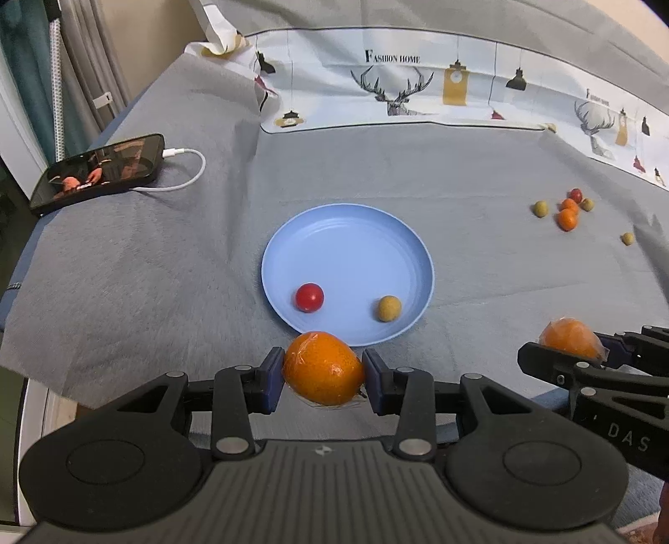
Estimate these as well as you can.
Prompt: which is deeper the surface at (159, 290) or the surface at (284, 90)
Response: The surface at (284, 90).

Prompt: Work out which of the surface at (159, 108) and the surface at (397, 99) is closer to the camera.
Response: The surface at (159, 108).

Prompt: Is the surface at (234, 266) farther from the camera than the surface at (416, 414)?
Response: Yes.

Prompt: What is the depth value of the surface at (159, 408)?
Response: 7.0 cm.

